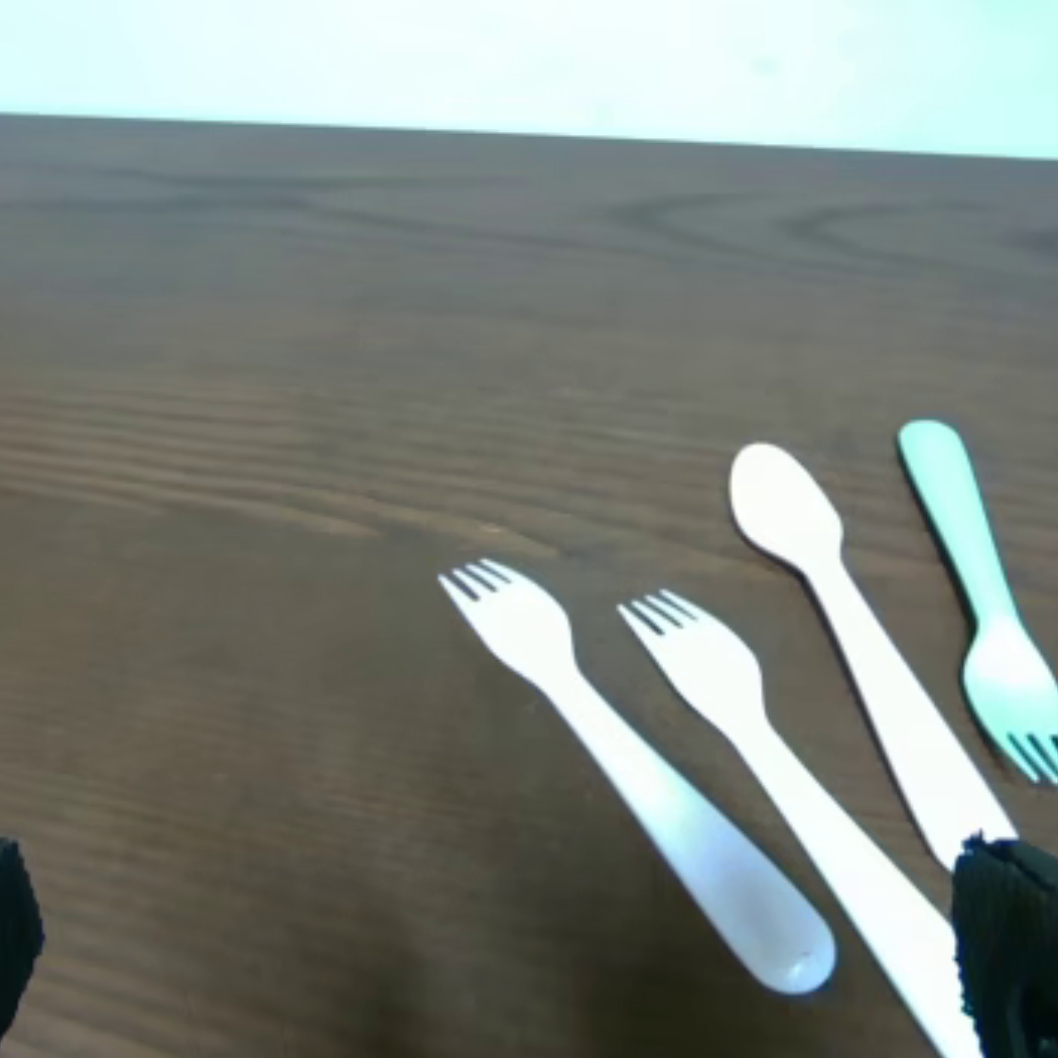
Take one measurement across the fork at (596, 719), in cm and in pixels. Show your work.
Actual size ≈ 15.6 cm
Edge pixels: (468, 566), (820, 985)
Size in the image = √((820 - 468)² + (985 - 566)²) = 547 px
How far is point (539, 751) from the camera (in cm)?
27.1
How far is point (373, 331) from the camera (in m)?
0.427
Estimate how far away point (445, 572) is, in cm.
32.1
